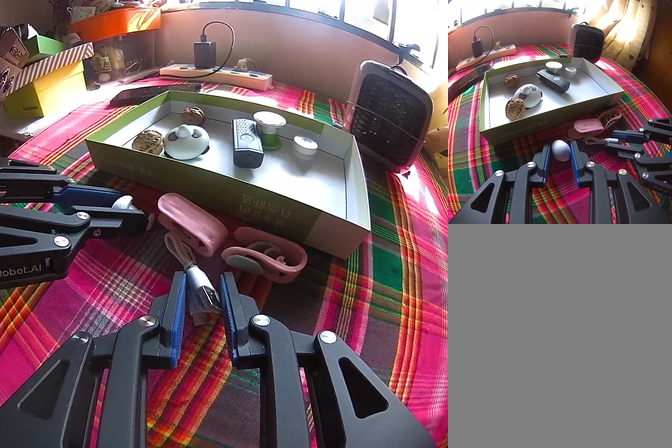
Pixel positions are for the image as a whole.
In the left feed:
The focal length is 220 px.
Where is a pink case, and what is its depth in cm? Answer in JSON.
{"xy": [192, 223], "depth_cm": 13.0}
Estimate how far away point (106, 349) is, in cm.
6.5
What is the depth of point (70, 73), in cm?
35.0
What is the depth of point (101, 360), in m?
0.062
